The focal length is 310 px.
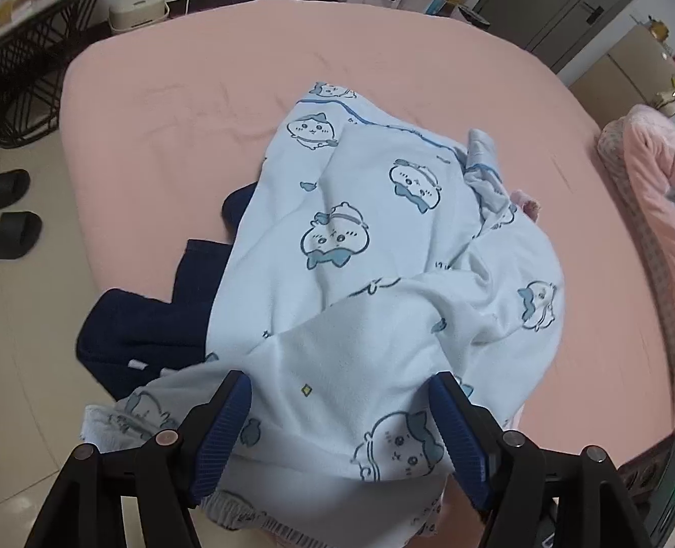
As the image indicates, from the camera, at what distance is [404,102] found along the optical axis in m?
0.30

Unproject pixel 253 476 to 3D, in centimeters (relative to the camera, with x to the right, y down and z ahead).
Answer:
(-3.4, 8.2, 10.3)

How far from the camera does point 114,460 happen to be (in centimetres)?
5.6

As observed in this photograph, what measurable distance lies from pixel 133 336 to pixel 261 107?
20.7 cm

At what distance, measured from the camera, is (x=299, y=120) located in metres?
0.21

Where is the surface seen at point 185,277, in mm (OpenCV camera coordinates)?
(-83, 1, 156)

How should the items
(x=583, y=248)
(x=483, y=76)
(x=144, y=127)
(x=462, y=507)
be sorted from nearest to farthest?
(x=462, y=507), (x=144, y=127), (x=583, y=248), (x=483, y=76)

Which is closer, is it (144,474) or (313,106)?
(144,474)

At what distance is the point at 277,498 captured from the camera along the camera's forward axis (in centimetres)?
10.0

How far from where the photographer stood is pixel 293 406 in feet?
0.36

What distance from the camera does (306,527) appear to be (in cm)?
9.7

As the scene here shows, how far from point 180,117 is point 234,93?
0.05m

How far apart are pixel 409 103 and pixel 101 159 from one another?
306 millimetres

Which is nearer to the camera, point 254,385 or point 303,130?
point 254,385

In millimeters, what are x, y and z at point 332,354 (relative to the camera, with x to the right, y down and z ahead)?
(-2, 30, 113)

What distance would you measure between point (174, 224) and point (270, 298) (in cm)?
9.5

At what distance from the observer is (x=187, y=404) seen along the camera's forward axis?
0.11 m

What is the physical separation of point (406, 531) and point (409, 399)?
6.6cm

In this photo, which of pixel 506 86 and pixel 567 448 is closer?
pixel 567 448

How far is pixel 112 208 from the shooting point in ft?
0.55

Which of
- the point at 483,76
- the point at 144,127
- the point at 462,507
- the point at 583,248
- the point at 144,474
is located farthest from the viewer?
the point at 483,76

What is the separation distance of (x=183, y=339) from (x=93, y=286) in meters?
0.08

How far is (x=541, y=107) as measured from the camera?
0.49m
